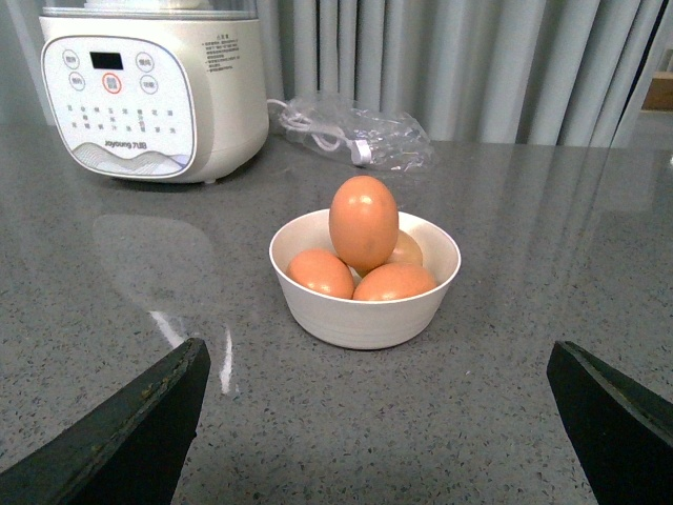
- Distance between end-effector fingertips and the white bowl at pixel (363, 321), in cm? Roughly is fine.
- Distance is 13 cm.
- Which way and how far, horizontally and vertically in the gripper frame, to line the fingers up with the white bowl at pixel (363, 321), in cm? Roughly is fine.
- It's 1 cm right and 7 cm down in the gripper's frame.
